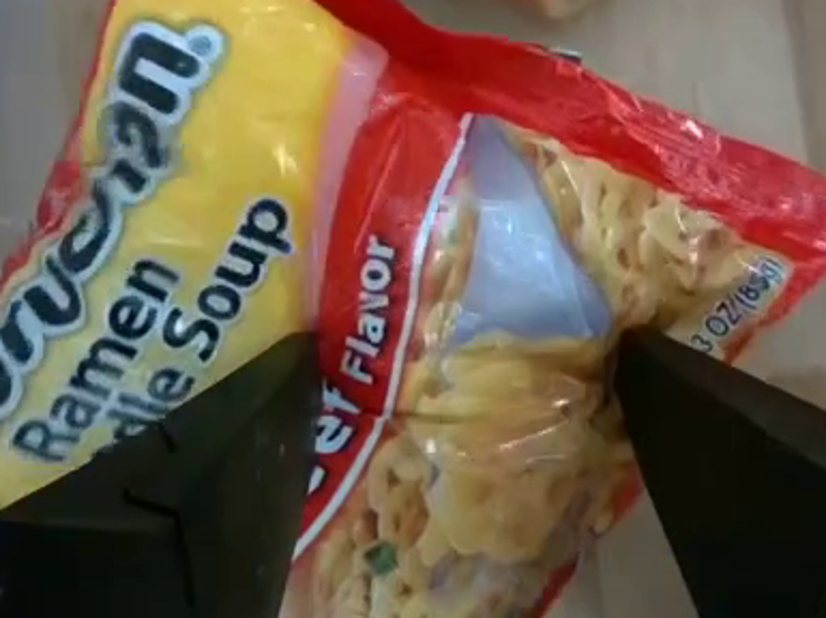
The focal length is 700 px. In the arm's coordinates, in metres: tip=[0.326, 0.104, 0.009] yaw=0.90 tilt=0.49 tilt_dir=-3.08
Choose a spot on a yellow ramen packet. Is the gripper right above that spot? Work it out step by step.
Yellow ramen packet: at (378, 277)
Where the gripper would land: (483, 374)
Offset right in the picture ≈ -0.011 m
Offset up in the picture ≈ 0.016 m
Picture right, in the arm's axes = (cos(yaw), sin(yaw)) = (cos(0.90), sin(0.90)) = (0.622, 0.783)
Picture up, in the arm's axes = (-sin(yaw), cos(yaw)) = (-0.783, 0.622)
Move = offset right · picture right + offset up · picture up = -0.011 · (0.622, 0.783) + 0.016 · (-0.783, 0.622) = (-0.019, 0.001) m
Target = tip + move = (0.326, 0.104) + (-0.019, 0.001) = (0.307, 0.105) m
Distance to move = √((-0.019)² + 0.001²) = 0.019 m
Lined up (within 0.02 m)? 0.019 < 0.02, so yes
